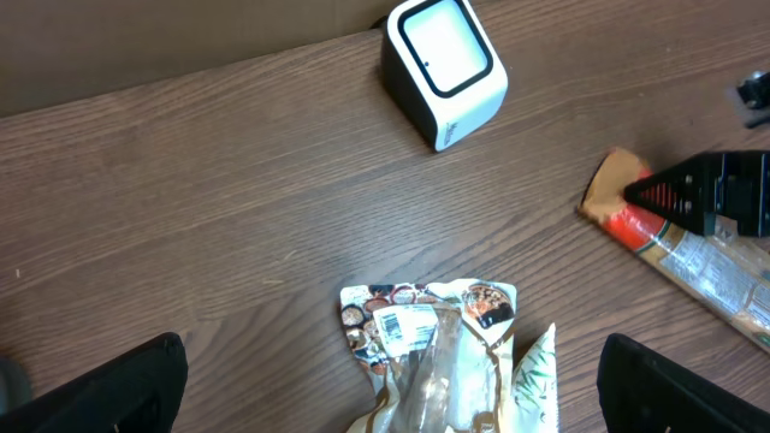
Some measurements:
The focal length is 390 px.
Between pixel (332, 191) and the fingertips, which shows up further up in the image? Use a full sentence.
In the image, pixel (332, 191) appears further up.

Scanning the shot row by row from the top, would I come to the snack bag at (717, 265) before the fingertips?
Yes.

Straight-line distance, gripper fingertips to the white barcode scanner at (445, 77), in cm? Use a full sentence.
The gap from the gripper tips to the white barcode scanner at (445, 77) is around 30.6 cm.

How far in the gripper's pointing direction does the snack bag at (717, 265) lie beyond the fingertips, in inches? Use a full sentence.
The along-axis distance from the fingertips to the snack bag at (717, 265) works out to 9.6 in.

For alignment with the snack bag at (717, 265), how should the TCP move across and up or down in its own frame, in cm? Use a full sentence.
The sideways and vertical offset from the gripper's axis to the snack bag at (717, 265) is 31.8 cm to the right and 13.2 cm down.

